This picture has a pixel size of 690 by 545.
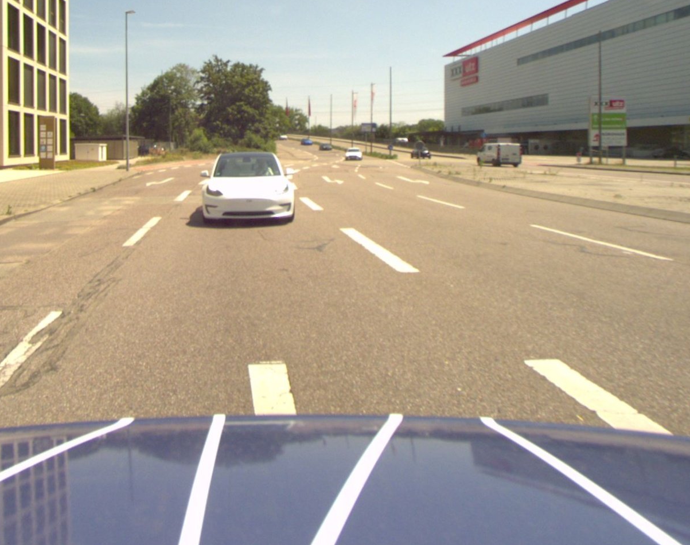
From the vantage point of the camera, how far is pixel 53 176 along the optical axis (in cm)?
2489

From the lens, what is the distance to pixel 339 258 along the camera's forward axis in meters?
8.01

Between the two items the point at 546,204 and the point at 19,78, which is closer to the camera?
the point at 546,204

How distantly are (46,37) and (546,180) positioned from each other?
35.1 meters

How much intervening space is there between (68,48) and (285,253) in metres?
42.7

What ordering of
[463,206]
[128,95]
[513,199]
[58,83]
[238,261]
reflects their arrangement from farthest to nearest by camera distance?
[58,83] > [128,95] > [513,199] > [463,206] > [238,261]

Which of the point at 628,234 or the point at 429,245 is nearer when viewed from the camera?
the point at 429,245

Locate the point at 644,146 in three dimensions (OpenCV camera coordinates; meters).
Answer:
(43.73, -19.86, 89.64)

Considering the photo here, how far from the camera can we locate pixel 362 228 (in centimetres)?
1057

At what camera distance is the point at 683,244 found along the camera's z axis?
989 cm

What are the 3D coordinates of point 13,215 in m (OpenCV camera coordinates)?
(-8.54, -1.26, 12.01)

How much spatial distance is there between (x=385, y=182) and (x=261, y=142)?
164 feet

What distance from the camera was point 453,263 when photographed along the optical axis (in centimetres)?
777

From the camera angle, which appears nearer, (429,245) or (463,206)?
(429,245)

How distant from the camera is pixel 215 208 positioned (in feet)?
32.0

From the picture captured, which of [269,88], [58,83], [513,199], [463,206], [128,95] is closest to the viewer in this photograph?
[463,206]

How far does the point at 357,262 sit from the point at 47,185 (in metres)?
17.9

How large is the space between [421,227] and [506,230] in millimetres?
1541

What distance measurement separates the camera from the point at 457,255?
843 cm

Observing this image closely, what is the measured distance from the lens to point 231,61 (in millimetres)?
72610

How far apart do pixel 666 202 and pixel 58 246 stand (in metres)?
14.3

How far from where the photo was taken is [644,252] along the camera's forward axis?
907 centimetres

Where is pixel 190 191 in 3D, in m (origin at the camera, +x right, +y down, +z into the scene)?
(-5.78, -2.91, 18.70)
